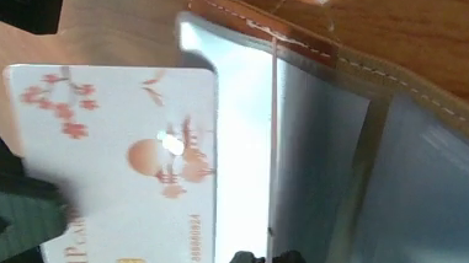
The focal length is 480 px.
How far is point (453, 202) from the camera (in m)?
0.084
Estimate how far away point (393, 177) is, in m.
0.093
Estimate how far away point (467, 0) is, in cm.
8.2
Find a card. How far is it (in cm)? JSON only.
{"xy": [122, 137], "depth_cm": 13.7}
